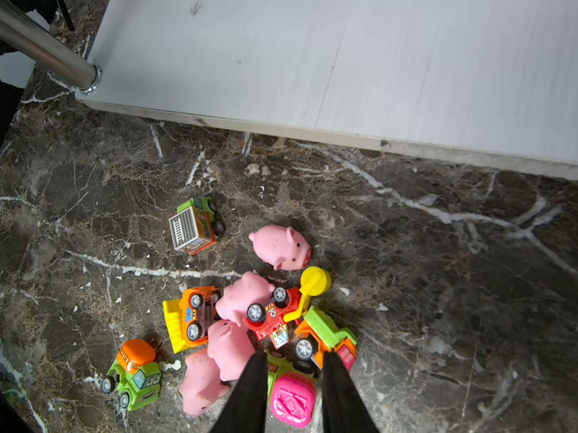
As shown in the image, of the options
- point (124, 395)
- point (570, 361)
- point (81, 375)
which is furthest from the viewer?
point (81, 375)

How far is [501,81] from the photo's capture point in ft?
0.407

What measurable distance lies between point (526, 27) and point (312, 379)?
23.0 cm

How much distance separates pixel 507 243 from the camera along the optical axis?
0.163 meters

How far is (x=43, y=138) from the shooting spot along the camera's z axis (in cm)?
38.0

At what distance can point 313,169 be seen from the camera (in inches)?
8.70

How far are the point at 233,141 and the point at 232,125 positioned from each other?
7.1cm

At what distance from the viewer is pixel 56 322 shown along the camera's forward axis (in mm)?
292

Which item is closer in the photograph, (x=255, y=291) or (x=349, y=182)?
(x=255, y=291)

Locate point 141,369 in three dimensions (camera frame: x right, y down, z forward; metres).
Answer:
(-0.131, 0.127, 0.214)

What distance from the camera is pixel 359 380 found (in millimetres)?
175

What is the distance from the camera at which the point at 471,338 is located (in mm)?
159

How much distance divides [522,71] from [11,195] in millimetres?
604

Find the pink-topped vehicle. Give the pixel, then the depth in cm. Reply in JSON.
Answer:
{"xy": [292, 399], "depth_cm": 15.5}

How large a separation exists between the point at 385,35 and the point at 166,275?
0.266 m

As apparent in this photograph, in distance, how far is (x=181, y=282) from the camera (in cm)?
24.4

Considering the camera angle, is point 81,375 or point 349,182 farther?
point 81,375

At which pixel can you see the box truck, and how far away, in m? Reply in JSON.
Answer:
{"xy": [192, 224], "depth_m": 0.207}

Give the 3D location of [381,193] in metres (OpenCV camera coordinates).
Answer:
(0.075, -0.017, 0.197)

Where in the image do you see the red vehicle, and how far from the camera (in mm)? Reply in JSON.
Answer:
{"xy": [274, 318], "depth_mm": 177}
